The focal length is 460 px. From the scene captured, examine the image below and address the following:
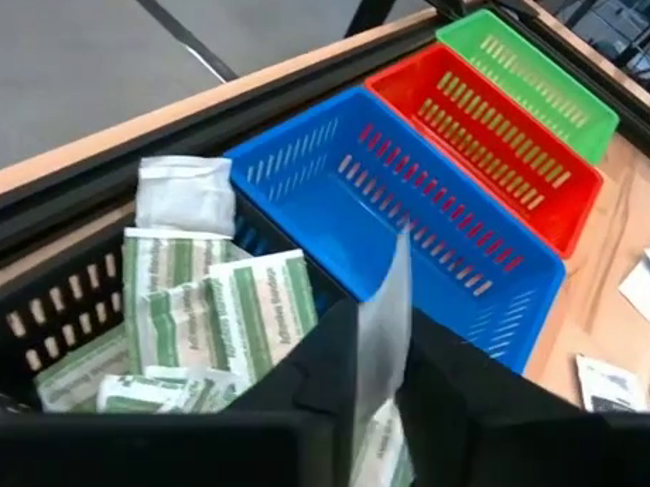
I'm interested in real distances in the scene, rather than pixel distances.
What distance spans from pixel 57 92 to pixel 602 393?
151.7 centimetres

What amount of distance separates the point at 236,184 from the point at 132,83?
4.858ft

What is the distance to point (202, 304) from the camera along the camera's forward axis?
0.537 feet

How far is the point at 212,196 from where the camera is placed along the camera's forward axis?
0.585ft

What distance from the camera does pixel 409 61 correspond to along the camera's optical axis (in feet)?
0.979

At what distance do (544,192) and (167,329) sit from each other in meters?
0.285

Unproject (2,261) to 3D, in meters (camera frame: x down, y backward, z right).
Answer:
(0.007, -0.184, -0.129)

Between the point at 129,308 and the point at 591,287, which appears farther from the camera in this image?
the point at 591,287

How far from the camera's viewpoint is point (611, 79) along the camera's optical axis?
21.47 inches

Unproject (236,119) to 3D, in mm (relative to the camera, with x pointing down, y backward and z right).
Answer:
(-71, -264, -51)

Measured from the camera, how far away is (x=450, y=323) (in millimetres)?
259

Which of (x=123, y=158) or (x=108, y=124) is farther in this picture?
(x=108, y=124)

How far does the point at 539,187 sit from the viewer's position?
1.094ft

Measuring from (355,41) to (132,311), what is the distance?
32.0cm

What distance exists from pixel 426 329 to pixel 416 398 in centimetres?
1.3

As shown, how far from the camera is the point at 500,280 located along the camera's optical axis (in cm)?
25.9

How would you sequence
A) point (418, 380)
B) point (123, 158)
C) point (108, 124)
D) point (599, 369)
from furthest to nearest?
point (108, 124), point (599, 369), point (123, 158), point (418, 380)

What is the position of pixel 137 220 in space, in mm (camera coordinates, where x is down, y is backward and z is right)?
(-8, -163, -66)

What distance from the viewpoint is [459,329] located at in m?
0.259

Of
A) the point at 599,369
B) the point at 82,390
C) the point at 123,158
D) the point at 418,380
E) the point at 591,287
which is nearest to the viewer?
the point at 418,380

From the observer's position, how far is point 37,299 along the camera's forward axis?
0.485ft

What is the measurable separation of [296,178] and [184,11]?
71.03 inches

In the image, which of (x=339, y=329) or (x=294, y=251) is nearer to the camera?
(x=339, y=329)
